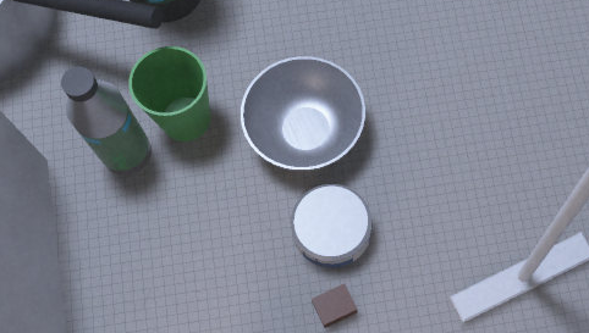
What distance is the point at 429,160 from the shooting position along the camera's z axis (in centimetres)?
95.3

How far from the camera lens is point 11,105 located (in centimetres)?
101.7

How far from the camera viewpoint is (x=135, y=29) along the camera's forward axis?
1.041m

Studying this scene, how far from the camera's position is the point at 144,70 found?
0.929 m

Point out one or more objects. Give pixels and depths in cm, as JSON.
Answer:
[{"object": "bowl", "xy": [303, 114], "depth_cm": 98.0}, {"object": "bottle", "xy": [105, 122], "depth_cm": 85.9}, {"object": "can", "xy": [331, 225], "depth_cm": 89.8}, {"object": "cup", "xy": [172, 90], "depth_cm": 98.3}]

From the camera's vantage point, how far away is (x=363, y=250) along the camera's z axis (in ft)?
2.983

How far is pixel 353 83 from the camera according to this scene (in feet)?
3.086

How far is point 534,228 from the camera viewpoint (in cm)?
91.4

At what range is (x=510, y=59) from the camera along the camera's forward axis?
990mm
